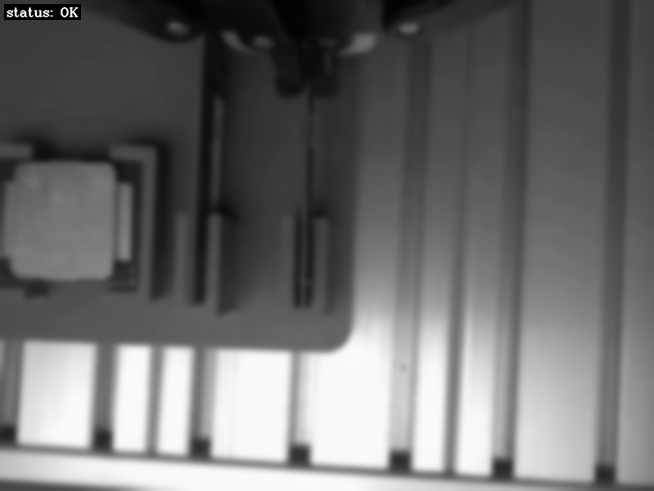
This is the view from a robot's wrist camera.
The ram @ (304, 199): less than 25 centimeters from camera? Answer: Yep.
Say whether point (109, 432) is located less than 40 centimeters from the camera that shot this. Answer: Yep.
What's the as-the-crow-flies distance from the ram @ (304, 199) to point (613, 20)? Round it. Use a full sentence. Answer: A straight line from the ram @ (304, 199) to point (613, 20) would be 14 centimeters long.
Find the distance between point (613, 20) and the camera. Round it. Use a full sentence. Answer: In camera coordinates, point (613, 20) has a depth of 19 centimeters.
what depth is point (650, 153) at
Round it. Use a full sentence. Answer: Point (650, 153) has a depth from the camera of 19 centimeters.
